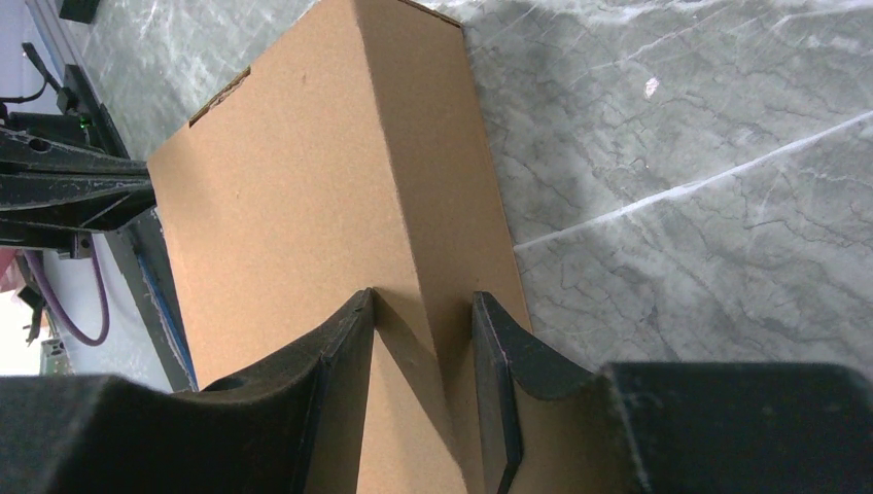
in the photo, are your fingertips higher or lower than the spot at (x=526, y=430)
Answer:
The fingertips are higher in the photo.
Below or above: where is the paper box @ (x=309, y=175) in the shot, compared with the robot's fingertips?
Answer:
In the shot, the paper box @ (x=309, y=175) is above the robot's fingertips.
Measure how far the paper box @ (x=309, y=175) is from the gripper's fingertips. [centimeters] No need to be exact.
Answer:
The gap between the jaw tips and the paper box is about 6 cm.
